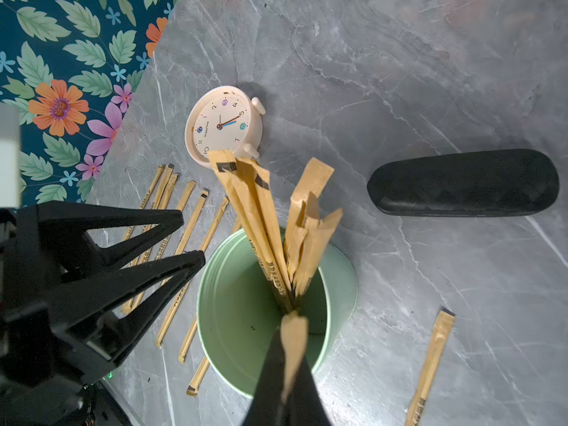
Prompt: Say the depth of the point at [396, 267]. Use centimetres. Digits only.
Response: 27.7

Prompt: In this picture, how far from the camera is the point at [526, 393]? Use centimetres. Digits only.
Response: 22.4

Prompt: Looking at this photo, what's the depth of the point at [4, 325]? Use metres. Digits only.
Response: 0.104

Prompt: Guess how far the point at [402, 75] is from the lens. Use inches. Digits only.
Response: 12.3

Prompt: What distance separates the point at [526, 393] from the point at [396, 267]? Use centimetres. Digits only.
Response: 14.2

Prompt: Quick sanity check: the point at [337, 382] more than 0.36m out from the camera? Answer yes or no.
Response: no

